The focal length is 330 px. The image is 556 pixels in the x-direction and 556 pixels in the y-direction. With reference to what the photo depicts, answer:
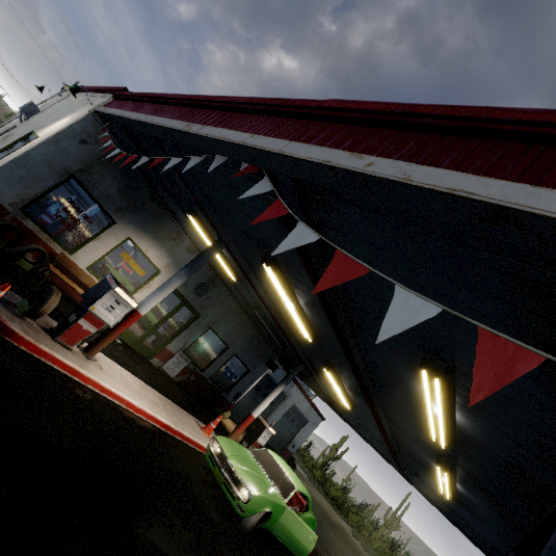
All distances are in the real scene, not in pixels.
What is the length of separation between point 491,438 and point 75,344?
7.41 metres

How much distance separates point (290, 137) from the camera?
322 centimetres

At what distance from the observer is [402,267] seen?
337 centimetres

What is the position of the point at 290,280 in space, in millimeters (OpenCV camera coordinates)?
(262, 32, 6807)

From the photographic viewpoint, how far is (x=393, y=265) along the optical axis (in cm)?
347

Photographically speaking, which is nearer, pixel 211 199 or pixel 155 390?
pixel 211 199

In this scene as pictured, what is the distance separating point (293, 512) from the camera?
859 cm

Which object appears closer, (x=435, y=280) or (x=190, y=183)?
(x=435, y=280)

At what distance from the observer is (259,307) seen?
12352mm

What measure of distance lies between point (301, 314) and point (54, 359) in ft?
16.2

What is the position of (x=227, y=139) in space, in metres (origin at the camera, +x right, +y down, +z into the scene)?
(-0.58, -1.58, 3.74)

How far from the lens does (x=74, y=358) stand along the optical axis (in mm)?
6693

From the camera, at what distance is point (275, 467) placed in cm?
944

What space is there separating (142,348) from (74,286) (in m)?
3.85

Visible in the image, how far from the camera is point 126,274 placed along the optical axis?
433 inches

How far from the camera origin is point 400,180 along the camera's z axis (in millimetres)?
2134

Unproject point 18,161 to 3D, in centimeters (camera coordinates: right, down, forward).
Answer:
(-636, -286, 815)

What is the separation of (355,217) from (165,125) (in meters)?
3.52

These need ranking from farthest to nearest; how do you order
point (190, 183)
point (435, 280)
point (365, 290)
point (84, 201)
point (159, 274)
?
point (159, 274), point (84, 201), point (190, 183), point (365, 290), point (435, 280)

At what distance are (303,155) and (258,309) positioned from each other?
9.82 m

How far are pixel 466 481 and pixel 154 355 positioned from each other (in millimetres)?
10549

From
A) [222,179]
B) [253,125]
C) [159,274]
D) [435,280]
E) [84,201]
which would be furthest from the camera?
[159,274]

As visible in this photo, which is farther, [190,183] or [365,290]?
[190,183]
